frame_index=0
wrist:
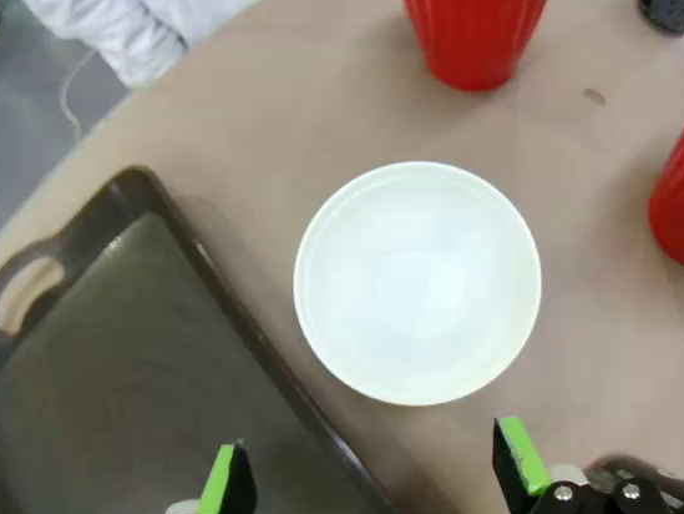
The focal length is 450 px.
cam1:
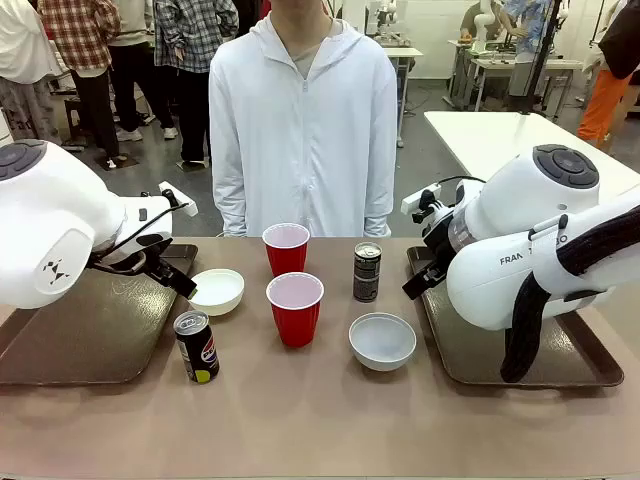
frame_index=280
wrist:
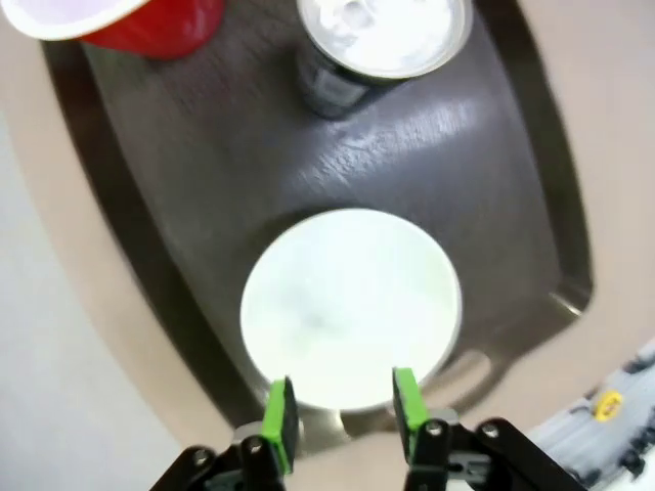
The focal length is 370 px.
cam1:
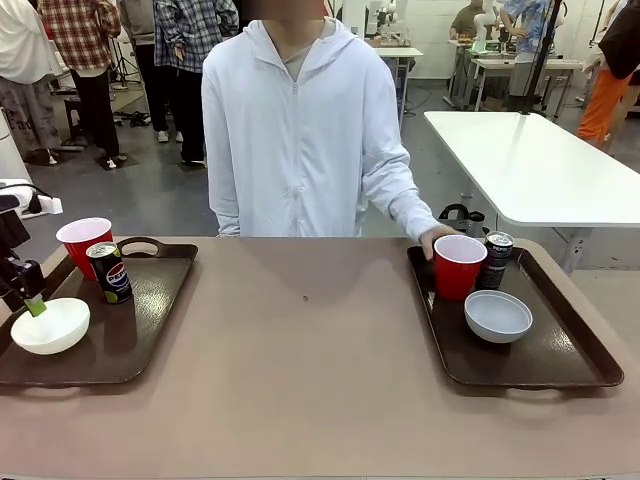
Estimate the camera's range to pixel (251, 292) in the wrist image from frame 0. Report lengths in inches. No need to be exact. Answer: about 10 inches
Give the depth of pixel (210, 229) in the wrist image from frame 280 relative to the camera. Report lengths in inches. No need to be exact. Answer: about 9 inches
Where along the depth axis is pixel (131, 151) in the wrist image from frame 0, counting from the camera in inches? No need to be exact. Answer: about 12 inches
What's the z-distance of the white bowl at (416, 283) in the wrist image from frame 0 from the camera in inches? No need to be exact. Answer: about 8 inches
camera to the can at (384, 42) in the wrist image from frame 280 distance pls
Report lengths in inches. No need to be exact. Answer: about 4 inches
